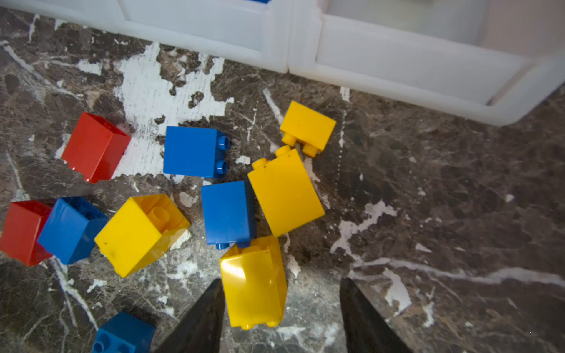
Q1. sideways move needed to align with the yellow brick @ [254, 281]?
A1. Left: 0.015 meters.

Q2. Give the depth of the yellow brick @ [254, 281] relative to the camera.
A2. 0.117 meters.

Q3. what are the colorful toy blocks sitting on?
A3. they're lying on a dark marbled surface with pale streaks.

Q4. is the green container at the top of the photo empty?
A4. the container at the top is actually white, not green.

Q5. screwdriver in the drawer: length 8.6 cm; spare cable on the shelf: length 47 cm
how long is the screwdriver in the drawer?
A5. the screwdriver in the drawer is 8.6 cm long.

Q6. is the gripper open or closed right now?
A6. it's open

